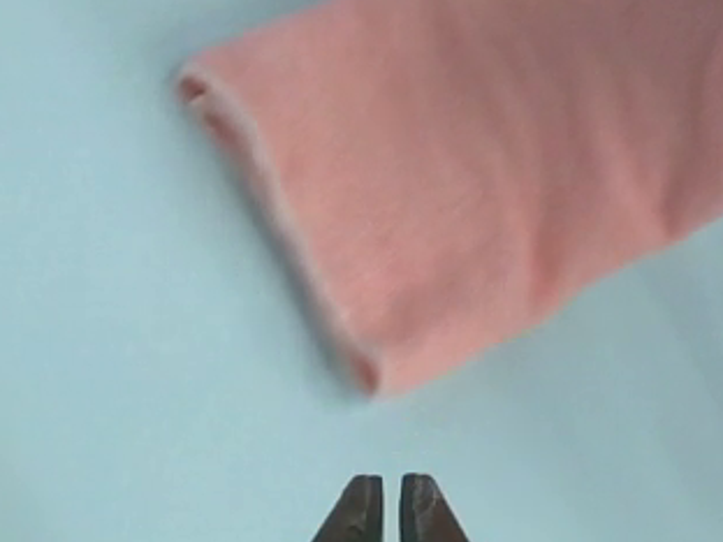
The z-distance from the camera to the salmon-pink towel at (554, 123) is 46.1 cm.
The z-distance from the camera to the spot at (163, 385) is 35.9 cm.
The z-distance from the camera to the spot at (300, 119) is 43.0 cm.
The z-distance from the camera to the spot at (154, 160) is 39.6 cm.
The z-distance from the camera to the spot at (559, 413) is 45.3 cm.
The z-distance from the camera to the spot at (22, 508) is 31.7 cm.
